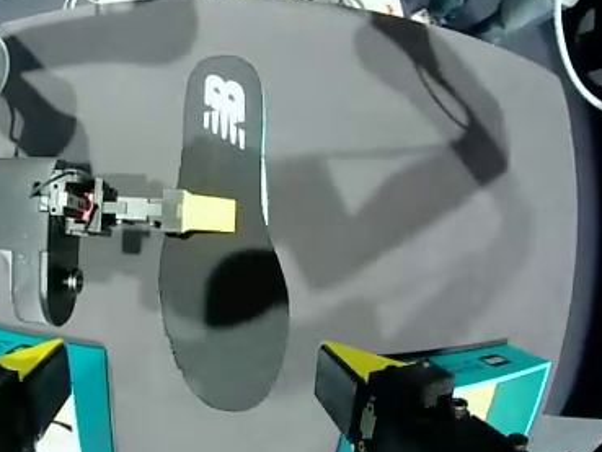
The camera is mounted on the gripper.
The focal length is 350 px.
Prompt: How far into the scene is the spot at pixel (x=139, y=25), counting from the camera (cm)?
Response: Looking through the camera, the spot at pixel (x=139, y=25) is about 46.9 centimetres away.

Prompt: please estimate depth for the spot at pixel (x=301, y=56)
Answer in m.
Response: The range from the camera to the spot at pixel (x=301, y=56) is 0.525 metres.

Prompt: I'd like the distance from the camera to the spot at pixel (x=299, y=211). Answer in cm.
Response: The range from the camera to the spot at pixel (x=299, y=211) is 52.1 centimetres.

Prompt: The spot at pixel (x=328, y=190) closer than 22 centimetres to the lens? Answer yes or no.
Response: no

